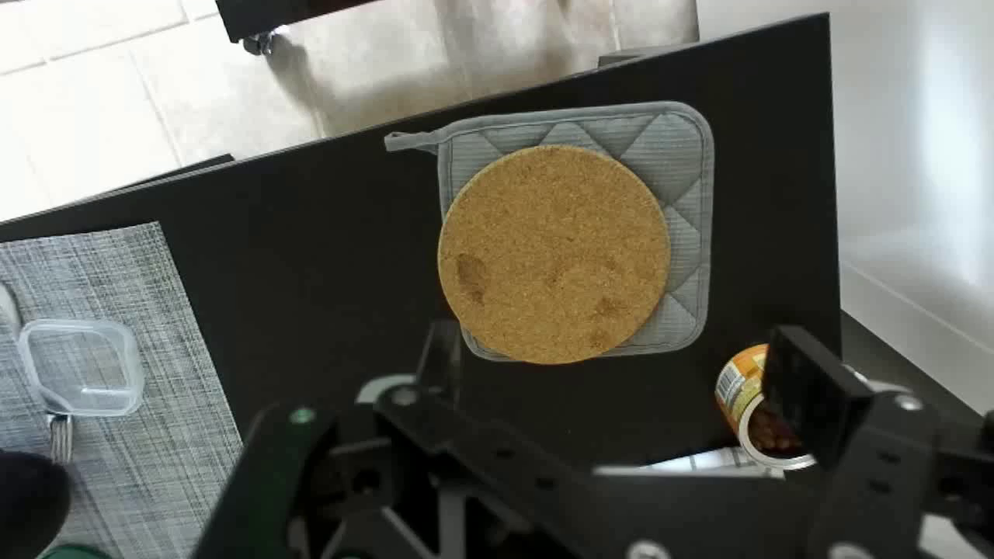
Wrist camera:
Query: how wide the round brown cork disc @ column 554, row 243 is (millimetres)?
Result: Looks like 181 millimeters.
